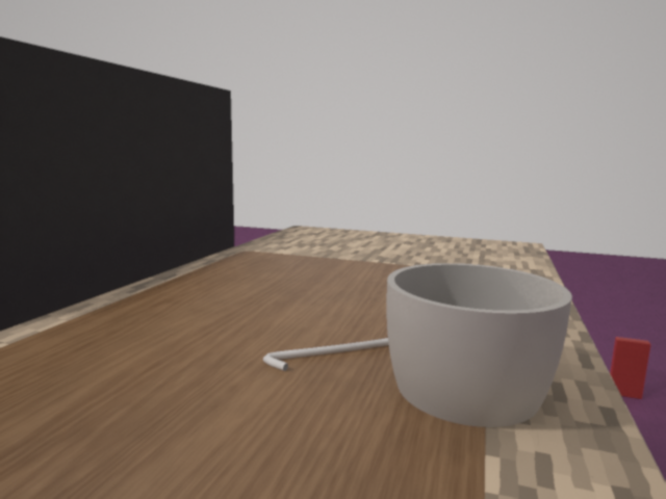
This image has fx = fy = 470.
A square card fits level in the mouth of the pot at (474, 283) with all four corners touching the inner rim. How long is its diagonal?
11.5 cm
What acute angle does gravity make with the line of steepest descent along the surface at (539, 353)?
4°
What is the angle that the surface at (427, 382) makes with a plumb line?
10°
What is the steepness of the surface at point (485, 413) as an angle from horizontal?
75°
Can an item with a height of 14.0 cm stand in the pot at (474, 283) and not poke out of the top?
no
